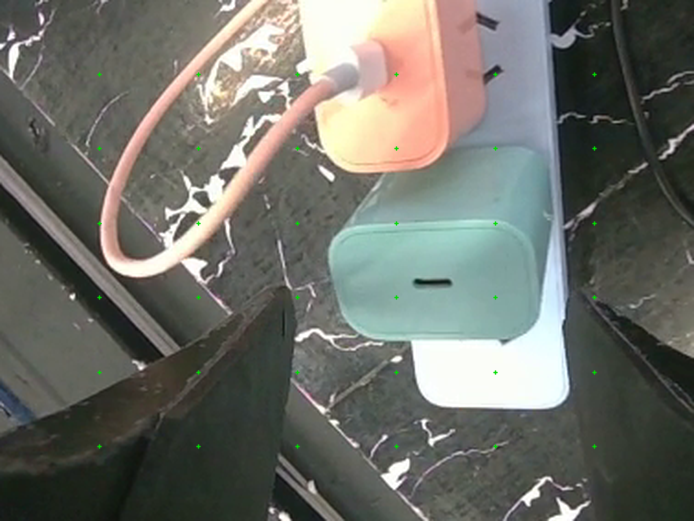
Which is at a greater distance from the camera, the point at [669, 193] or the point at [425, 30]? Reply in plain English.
Between the point at [425, 30] and the point at [669, 193], the one that lies farther from the camera is the point at [669, 193].
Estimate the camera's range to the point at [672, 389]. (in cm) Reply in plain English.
Seen from the camera, the point at [672, 389] lies at a depth of 8.7cm.
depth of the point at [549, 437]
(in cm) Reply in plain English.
Relative to the camera, the point at [549, 437] sits at a depth of 23.1cm.
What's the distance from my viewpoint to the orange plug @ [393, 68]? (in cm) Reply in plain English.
Seen from the camera, the orange plug @ [393, 68] lies at a depth of 13.5cm.
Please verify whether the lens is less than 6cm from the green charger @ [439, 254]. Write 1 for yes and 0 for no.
0
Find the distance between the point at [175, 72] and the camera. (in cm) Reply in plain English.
The distance from the camera to the point at [175, 72] is 23.3cm.
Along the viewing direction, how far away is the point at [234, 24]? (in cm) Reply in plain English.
The camera sees the point at [234, 24] at a depth of 21.6cm.
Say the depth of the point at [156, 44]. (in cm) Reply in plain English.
The point at [156, 44] has a depth from the camera of 23.2cm.
